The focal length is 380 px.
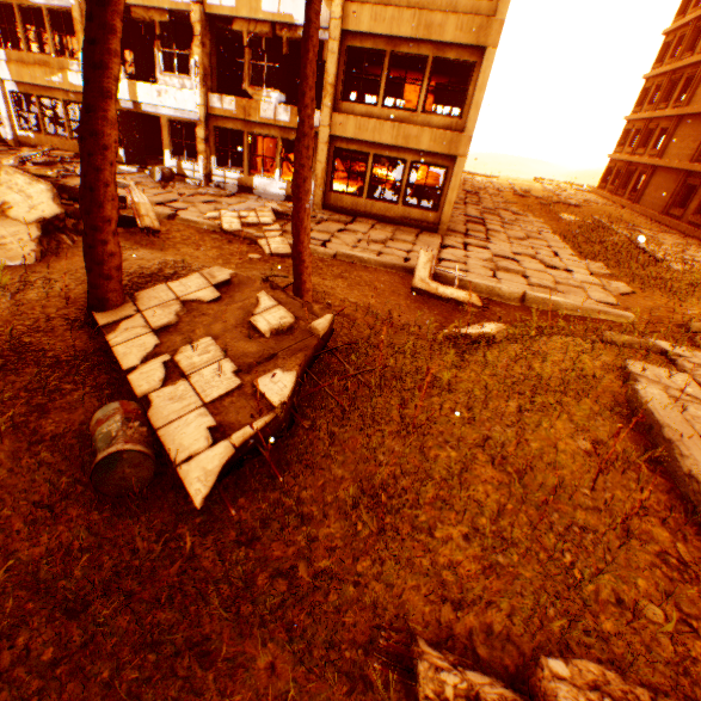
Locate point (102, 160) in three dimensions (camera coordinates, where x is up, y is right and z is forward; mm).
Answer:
(2291, -3001, 4476)

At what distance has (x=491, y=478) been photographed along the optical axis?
11.8 ft

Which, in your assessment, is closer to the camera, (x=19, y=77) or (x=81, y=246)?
(x=81, y=246)

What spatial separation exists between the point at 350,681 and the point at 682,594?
2.52m

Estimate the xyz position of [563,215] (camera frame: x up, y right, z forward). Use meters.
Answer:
(7.37, 11.56, 21.15)

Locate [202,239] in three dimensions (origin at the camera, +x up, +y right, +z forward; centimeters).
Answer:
(302, -404, 1021)

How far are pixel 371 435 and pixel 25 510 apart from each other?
3.21 meters

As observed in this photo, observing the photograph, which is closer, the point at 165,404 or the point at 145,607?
the point at 145,607

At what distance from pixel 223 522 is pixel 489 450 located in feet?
8.80

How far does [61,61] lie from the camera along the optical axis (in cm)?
1496

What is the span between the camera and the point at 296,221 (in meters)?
5.75

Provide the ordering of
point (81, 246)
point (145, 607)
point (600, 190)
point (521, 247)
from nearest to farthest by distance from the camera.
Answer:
point (145, 607)
point (81, 246)
point (521, 247)
point (600, 190)

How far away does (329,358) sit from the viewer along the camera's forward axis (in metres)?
5.59

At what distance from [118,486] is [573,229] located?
851 inches

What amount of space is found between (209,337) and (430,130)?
11.7 meters

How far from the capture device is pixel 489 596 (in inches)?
107

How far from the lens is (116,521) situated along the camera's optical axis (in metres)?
3.48

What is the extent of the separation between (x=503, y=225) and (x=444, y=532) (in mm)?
17475

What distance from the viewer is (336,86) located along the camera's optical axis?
515 inches

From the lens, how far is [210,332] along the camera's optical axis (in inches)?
204

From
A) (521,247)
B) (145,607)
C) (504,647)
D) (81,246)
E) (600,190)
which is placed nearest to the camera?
(504,647)

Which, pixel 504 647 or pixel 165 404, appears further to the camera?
pixel 165 404

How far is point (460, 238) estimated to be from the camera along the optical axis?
1455cm
